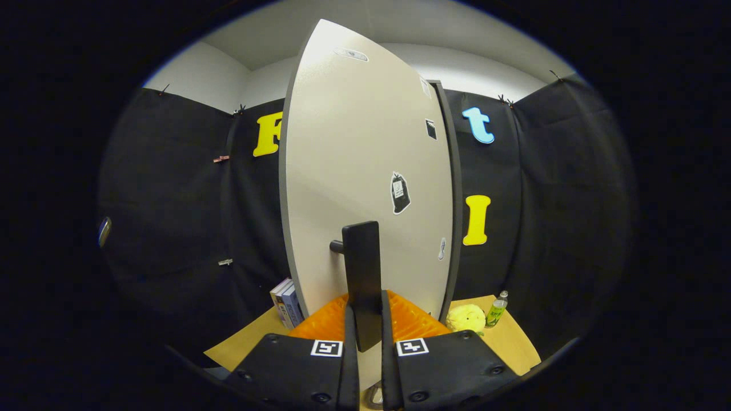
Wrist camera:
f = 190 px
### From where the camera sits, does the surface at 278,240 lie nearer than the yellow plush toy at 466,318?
No.

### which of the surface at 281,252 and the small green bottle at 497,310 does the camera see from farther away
The more distant is the surface at 281,252.

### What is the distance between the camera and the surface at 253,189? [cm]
Around 87.8cm.

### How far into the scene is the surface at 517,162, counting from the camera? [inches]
Maybe 33.0in.

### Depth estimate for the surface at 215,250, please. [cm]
77.0cm from the camera.

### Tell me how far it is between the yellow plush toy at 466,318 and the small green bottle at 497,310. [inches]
About 5.0in.

